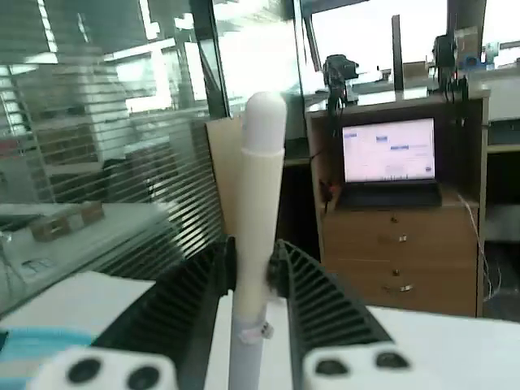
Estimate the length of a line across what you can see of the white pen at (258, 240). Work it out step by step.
Actual size: about 1.4 cm
Endpoints: (235, 239), (274, 242)
Apparent size = sqrt((274 - 235)^2 + (242 - 239)^2) = 39 px
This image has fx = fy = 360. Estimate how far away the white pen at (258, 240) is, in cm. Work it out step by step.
Distance from the camera = focal length * actual size / apparent size = 360 * 1.4 / 39 = 12.9 cm
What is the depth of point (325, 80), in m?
1.205
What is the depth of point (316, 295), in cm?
10.2
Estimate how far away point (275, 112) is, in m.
0.110
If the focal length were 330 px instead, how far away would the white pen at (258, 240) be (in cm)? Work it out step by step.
Distance from the camera = focal length * actual size / apparent size = 330 * 1.4 / 39 = 11.8 cm
